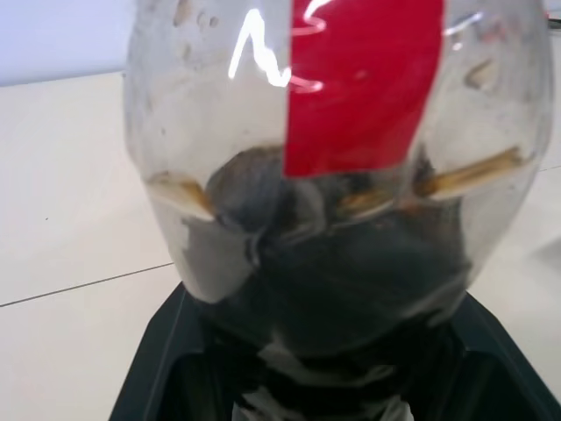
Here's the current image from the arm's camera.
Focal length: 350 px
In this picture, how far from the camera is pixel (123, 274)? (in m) 0.159 m.
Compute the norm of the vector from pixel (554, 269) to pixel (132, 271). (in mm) 188 mm.
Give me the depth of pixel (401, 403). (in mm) 74 mm.
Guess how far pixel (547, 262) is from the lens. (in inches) 6.0 in.
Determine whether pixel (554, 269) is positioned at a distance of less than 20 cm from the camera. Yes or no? Yes.
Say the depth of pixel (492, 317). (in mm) 74 mm.
